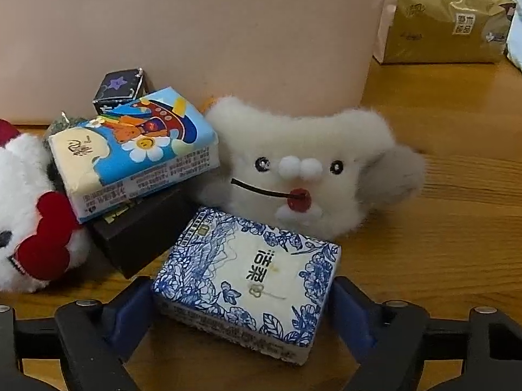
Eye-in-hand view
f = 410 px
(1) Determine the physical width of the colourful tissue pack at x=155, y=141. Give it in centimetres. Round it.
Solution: 6 cm.
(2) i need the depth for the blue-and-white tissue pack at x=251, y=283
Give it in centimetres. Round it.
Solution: 13 cm.
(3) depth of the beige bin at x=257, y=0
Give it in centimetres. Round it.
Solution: 17 cm.
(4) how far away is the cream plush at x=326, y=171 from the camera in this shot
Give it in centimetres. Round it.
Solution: 17 cm.
